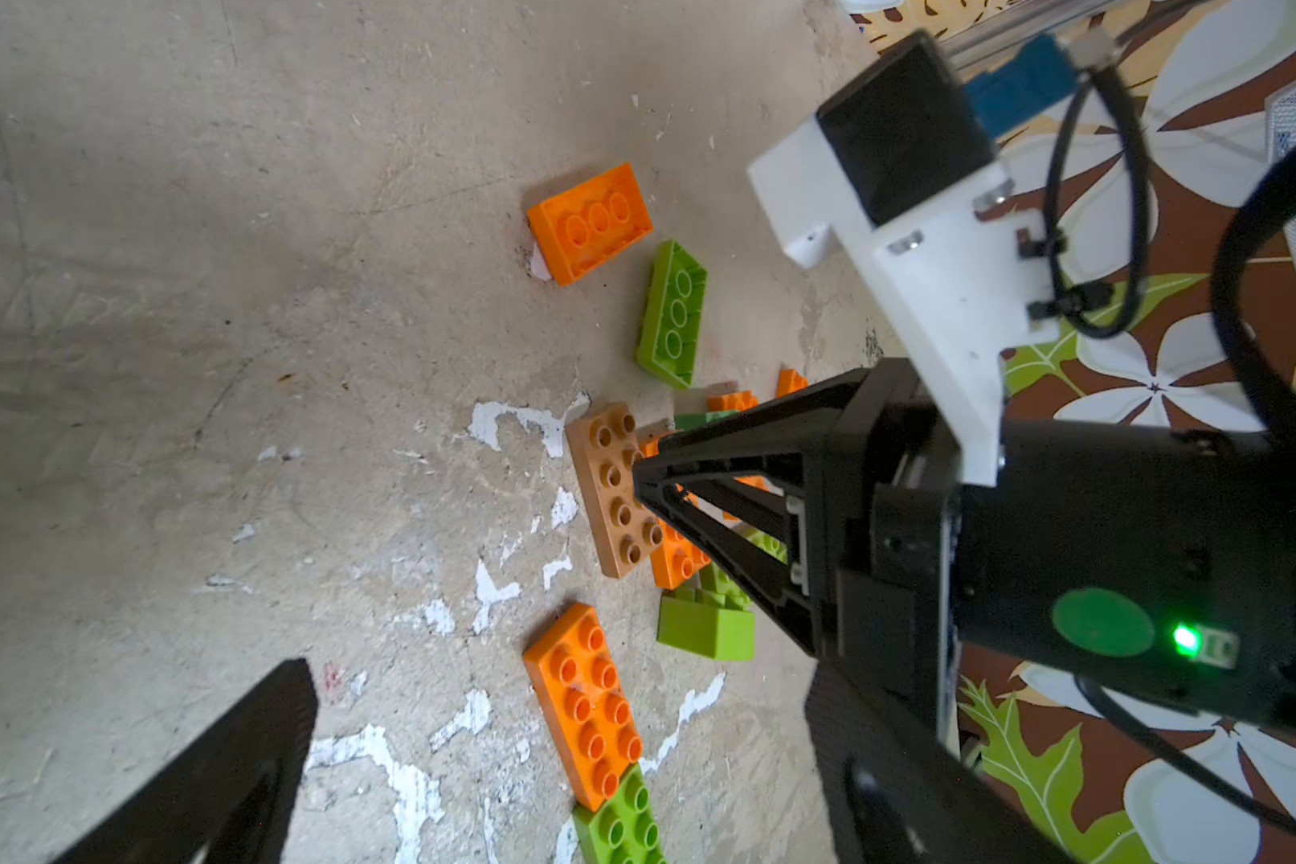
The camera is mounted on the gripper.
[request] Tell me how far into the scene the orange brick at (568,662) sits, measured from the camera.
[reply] 20 cm.
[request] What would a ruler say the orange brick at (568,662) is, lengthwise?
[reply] It's about 7 cm long.
